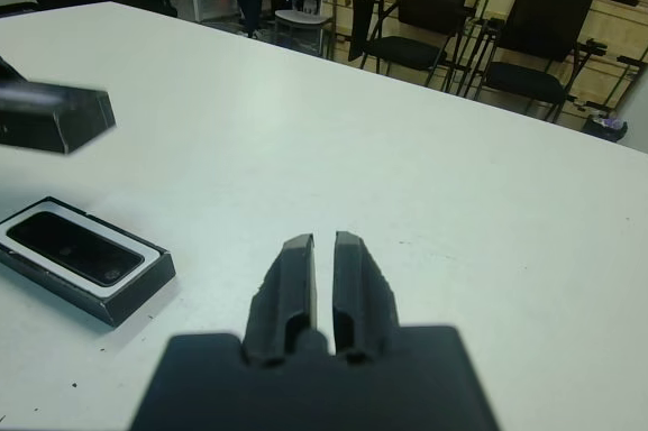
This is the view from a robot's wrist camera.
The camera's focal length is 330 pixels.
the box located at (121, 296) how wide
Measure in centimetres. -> 5.3 centimetres
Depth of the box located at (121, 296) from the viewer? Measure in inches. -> 7.3 inches
